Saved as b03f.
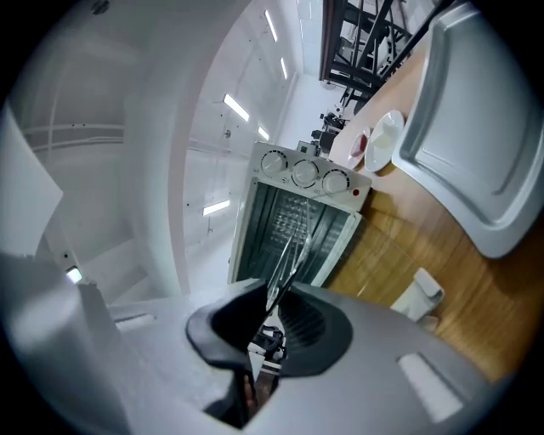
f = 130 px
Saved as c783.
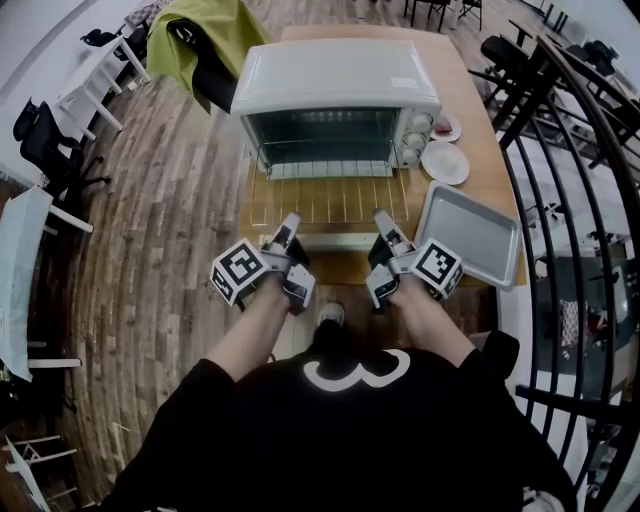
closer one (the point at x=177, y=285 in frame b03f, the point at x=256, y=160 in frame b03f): the point at x=256, y=160 in frame b03f
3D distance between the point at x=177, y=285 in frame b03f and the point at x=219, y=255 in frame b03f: 1883 mm
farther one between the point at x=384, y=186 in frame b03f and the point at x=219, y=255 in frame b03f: the point at x=219, y=255 in frame b03f
